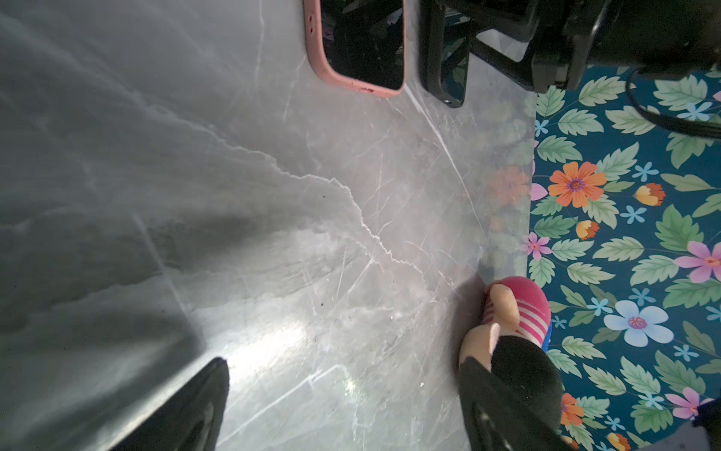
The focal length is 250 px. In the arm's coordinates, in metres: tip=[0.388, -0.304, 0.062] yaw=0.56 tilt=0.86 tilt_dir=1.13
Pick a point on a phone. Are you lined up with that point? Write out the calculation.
Phone: pixel (354, 32)
Going straight down, the gripper lands at: (277, 332)
Offset right in the image ~ 0.039 m
Offset up in the image ~ 0.148 m
Image right, in the arm's axes = (cos(yaw), sin(yaw)) = (cos(0.56), sin(0.56)) = (0.847, 0.531)
Image up, in the arm's axes = (-sin(yaw), cos(yaw)) = (-0.531, 0.847)
Move = offset right * image right + offset up * image up = 0.039 * (0.847, 0.531) + 0.148 * (-0.531, 0.847) = (-0.046, 0.146) m
Goal = tip + move = (0.388, -0.304) + (-0.046, 0.146) = (0.342, -0.158) m
Distance to move = sqrt((-0.046)**2 + 0.146**2) = 0.153 m
Lined up (within 0.02 m)? 0.153 >= 0.02, so no
